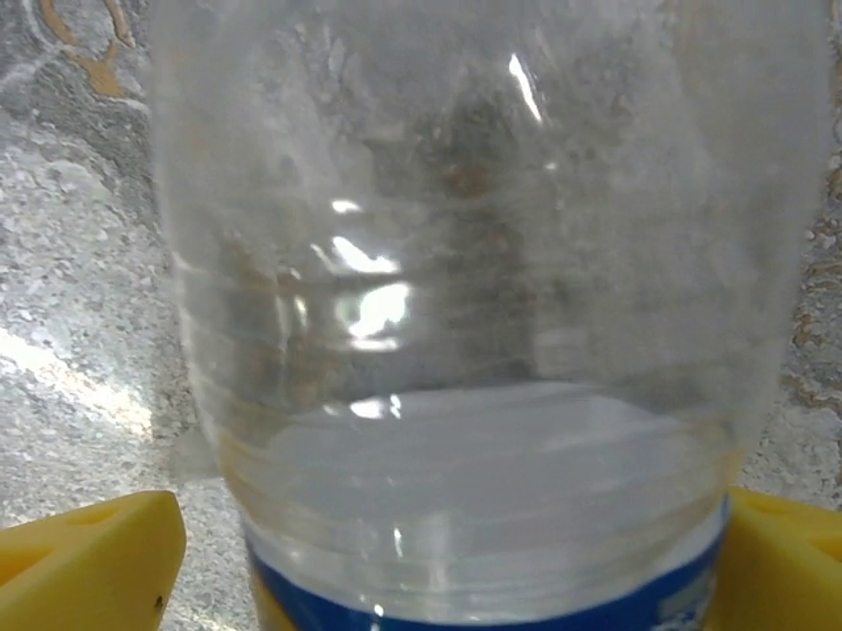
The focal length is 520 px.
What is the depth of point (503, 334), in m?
0.10
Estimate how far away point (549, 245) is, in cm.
9.3
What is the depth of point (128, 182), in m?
0.09
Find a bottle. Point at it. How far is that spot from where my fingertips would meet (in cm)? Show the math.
Where the fingertips would meet: at (428, 510), depth: about 9.3 cm
Bottle: at (474, 330), depth: about 9.7 cm
Forward = object depth - fingertip depth = 9.7 - 9.3 = 0.4 cm
Right of the fingertips: about 0.9 cm
Down from the fingertips: about -3.3 cm
Straight-line distance = sqrt(forward^2 + right^2 + down^2) = sqrt(0.4^2 + 0.9^2 + (-3.3)^2) = 3.4 cm
